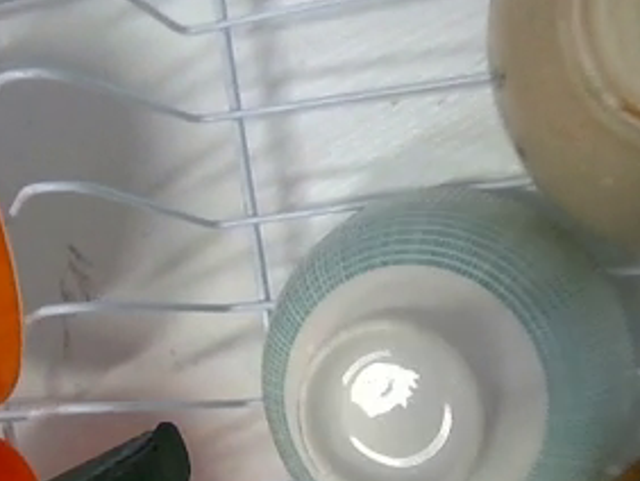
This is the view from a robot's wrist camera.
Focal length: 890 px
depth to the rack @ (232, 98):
31 centimetres
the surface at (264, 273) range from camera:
32 centimetres
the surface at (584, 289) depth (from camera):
24 centimetres
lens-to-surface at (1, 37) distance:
35 centimetres
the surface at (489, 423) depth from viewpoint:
21 centimetres
